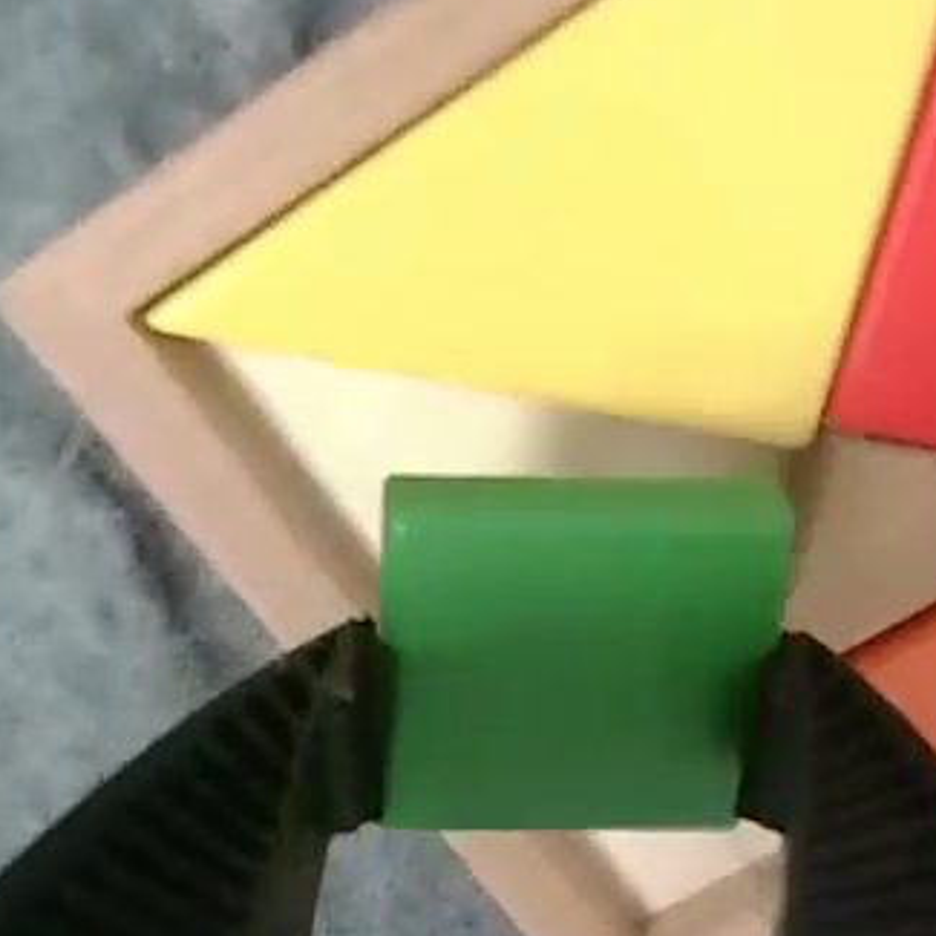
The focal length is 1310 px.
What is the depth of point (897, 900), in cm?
9.0
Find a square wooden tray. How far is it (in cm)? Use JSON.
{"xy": [649, 923], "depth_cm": 17.1}
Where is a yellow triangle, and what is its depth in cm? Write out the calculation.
Pixel: (629, 228)
Edges: (564, 21), (824, 398)
Size in pixels = √((824 − 564)² + (398 − 21)²) = 458 px
Physical size ≈ 4.7 cm
Distance from the camera = focal length × physical size ÷ size in pixels = 1310 × 4.7 ÷ 458 = 13.4 cm
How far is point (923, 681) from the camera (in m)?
0.151
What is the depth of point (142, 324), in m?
0.134
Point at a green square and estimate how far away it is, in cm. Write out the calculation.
Pixel: (577, 626)
Edges: (393, 653), (767, 653)
Size in pixels = 767 − 393 = 374 px
Physical size ≈ 3.4 cm
Distance from the camera = focal length × physical size ÷ size in pixels = 1310 × 3.4 ÷ 374 = 11.9 cm
